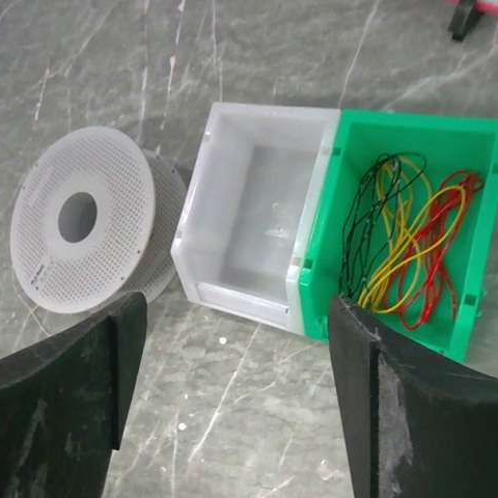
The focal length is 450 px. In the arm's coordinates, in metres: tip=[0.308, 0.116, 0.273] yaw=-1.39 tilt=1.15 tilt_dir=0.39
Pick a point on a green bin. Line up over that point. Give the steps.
Green bin: pixel (491, 198)
Where the gripper would land: (378, 333)
Offset right in the image ≈ 0.092 m
Offset up in the image ≈ 0.083 m
Image right, in the arm's axes = (cos(yaw), sin(yaw)) = (cos(-1.39), sin(-1.39)) = (0.180, -0.984)
Image up, in the arm's axes = (-sin(yaw), cos(yaw)) = (0.984, 0.180)
Move = offset right × image right + offset up × image up = 0.092 × (0.180, -0.984) + 0.083 × (0.984, 0.180) = (0.098, -0.076) m
Goal = tip + move = (0.308, 0.116) + (0.098, -0.076) = (0.406, 0.040) m
Length of the move = √(0.098² + (-0.076)²) = 0.124 m
Lined up before the move (within 0.02 m)? 0.124 ≥ 0.02, so no
